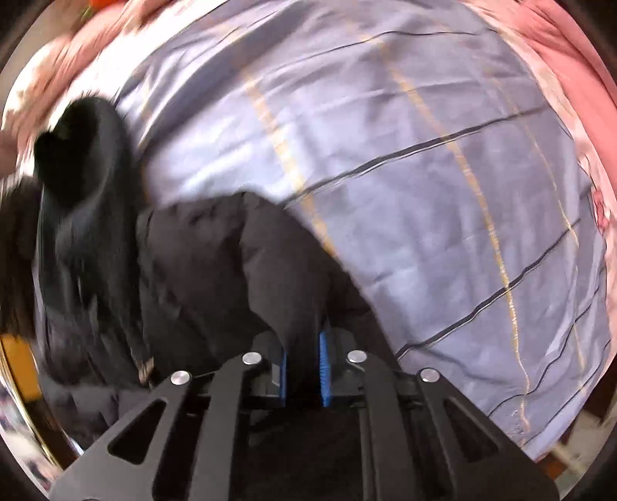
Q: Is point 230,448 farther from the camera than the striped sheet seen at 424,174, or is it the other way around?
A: The striped sheet seen at 424,174
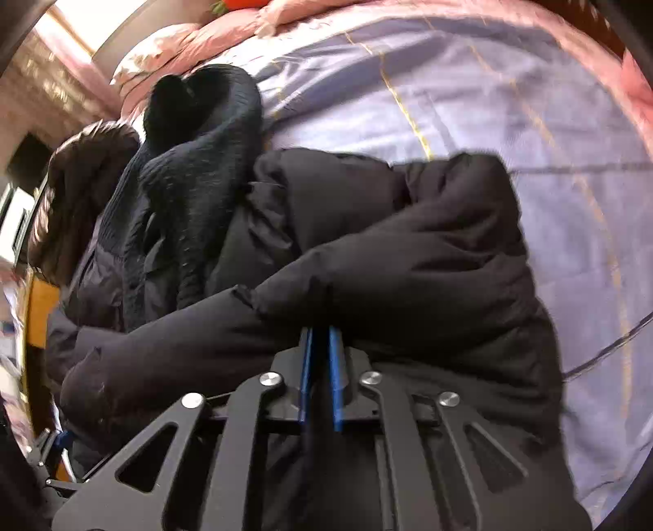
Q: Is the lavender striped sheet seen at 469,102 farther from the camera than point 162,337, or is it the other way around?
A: The lavender striped sheet seen at 469,102
